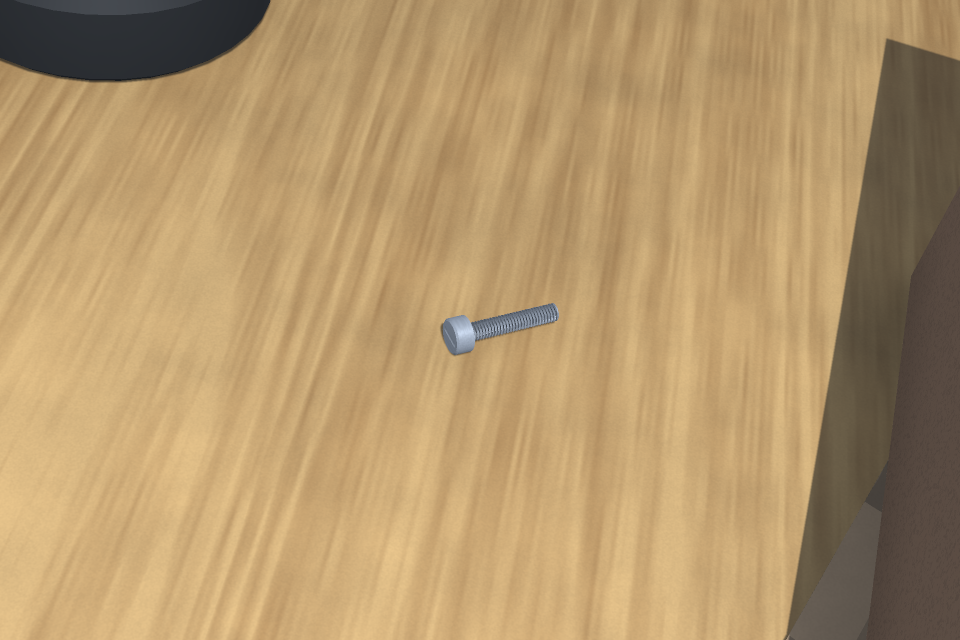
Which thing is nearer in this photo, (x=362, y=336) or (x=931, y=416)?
(x=931, y=416)

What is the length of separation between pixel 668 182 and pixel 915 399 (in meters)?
0.13

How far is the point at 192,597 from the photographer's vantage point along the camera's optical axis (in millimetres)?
384

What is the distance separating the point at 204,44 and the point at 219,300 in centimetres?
11.0

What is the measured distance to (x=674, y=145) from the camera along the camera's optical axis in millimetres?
537

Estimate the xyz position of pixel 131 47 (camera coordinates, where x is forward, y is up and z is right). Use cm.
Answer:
(49.9, 9.2, -11.7)

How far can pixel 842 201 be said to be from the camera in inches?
20.91

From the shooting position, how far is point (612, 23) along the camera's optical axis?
581 millimetres

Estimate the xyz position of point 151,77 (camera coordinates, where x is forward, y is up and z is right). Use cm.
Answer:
(51.6, 8.4, -11.4)

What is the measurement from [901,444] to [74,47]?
0.970 ft

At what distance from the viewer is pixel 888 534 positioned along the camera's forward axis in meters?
0.42

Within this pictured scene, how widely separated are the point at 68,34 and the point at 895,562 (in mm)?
310

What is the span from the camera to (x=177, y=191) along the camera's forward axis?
0.48m

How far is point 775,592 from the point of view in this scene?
0.41m

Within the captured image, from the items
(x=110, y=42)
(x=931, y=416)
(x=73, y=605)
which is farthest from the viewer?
(x=110, y=42)

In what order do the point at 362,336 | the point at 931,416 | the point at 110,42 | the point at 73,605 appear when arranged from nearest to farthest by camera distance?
the point at 73,605
the point at 931,416
the point at 362,336
the point at 110,42

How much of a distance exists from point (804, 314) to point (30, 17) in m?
0.27

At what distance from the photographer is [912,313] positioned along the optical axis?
48.4 centimetres

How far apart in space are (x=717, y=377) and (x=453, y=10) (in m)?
0.19

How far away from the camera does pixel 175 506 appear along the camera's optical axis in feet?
1.32

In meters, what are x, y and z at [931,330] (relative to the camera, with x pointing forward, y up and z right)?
(0.449, -0.003, 0.137)

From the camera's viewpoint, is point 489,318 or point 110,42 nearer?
point 489,318

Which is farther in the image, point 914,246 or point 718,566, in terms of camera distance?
point 914,246
